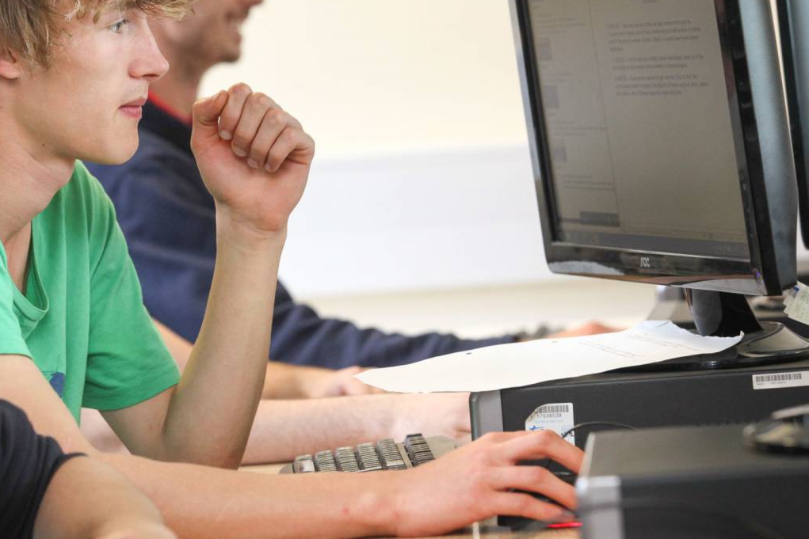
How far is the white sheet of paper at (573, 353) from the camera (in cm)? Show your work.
Opposite edges: (386, 392), (741, 336)
Actual span ~ 27.7 cm
Apparent span = sqrt((741 - 386)**2 + (392 - 336)**2) = 359 px
Focal length ~ 3420 px
Depth = focal length * actual span / apparent span = 3420 * 27.7 / 359 = 263.9 cm
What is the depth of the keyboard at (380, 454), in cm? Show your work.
Opposite edges: (283, 473), (458, 443)
Actual span ~ 13.8 cm
Apparent span = sqrt((458 - 283)**2 + (473 - 443)**2) = 178 px
Depth = focal length * actual span / apparent span = 3420 * 13.8 / 178 = 265.1 cm
